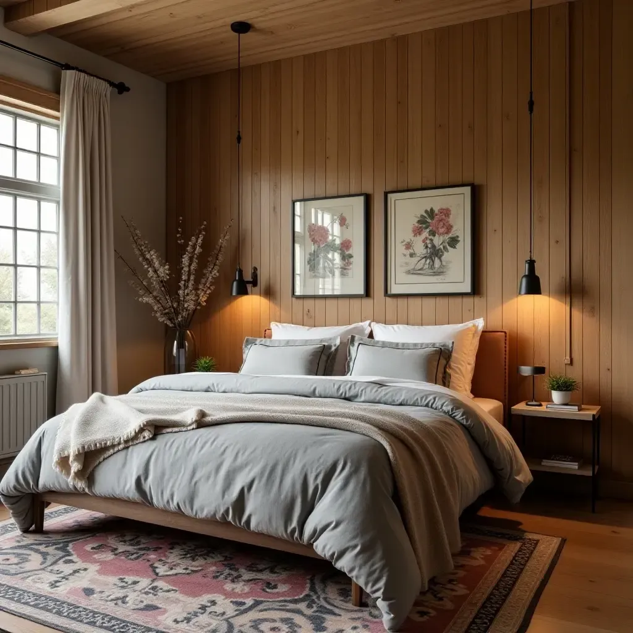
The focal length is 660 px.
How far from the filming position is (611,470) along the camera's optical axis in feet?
12.7

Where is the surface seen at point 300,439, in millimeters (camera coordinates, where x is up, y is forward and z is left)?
(-471, 2520, 60)

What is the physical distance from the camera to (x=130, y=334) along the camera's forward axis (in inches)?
203

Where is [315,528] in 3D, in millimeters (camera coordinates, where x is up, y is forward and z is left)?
(-743, 2311, 3)

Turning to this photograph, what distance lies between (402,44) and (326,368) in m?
2.28

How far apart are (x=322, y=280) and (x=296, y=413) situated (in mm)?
2067

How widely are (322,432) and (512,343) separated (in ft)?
6.58

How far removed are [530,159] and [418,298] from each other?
1124 millimetres

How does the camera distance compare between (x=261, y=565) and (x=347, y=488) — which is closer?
(x=347, y=488)

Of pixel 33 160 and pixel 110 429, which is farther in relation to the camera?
pixel 33 160

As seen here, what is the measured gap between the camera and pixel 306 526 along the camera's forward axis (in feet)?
7.68

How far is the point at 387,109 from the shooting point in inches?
179

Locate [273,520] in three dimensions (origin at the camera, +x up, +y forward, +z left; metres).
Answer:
(-0.75, 2.41, 0.16)

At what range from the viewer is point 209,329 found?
5270 millimetres

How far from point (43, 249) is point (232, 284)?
135 centimetres

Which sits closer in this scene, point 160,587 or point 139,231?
point 160,587

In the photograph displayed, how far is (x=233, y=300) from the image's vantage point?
5152 millimetres

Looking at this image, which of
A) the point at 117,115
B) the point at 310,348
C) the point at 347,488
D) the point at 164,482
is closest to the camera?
the point at 347,488

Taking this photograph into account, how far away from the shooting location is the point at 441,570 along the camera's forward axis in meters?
2.44

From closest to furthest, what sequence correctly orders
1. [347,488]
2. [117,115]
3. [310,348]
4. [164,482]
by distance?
[347,488] < [164,482] < [310,348] < [117,115]

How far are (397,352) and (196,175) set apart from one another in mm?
2481

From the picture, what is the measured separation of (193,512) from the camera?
8.60 feet

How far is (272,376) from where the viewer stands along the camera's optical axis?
148 inches
